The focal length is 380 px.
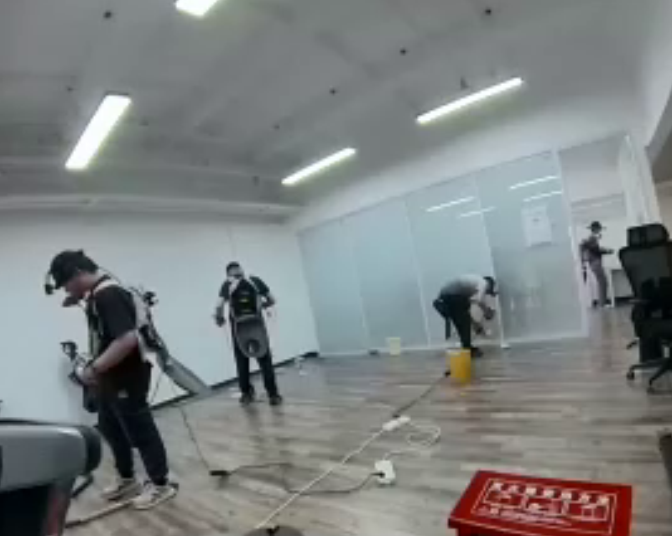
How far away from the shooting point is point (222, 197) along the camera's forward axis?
524.3 centimetres

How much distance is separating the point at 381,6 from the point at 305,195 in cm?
353.2

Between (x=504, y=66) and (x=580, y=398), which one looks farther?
(x=504, y=66)

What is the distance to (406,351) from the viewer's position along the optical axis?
5709 mm

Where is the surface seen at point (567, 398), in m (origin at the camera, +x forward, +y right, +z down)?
(2.561, 1.750, 0.899)

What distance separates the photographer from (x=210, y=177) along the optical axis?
5137 millimetres

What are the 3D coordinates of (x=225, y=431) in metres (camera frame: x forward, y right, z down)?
(3.096, -0.980, 1.460)

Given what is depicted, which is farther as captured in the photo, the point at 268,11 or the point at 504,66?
the point at 504,66

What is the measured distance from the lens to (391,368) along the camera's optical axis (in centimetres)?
469.2

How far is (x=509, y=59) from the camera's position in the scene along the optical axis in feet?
14.613

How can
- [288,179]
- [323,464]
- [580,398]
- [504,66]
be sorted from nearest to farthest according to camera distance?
[323,464] → [580,398] → [504,66] → [288,179]

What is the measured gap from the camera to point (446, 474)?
1.808 metres

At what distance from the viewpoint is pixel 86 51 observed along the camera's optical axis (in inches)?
111.80

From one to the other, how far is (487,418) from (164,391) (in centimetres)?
384.9

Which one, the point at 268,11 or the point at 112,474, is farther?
the point at 268,11

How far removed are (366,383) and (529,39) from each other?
4440mm

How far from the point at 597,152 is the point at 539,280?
1.867 metres

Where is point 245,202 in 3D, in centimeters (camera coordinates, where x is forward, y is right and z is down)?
(548.2, -129.5, -97.5)

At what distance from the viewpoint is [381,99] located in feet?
17.130

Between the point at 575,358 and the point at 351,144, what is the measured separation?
4.260m

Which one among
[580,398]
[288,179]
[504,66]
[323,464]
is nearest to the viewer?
[323,464]

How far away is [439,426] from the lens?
2518mm

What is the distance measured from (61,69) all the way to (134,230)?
2.228m
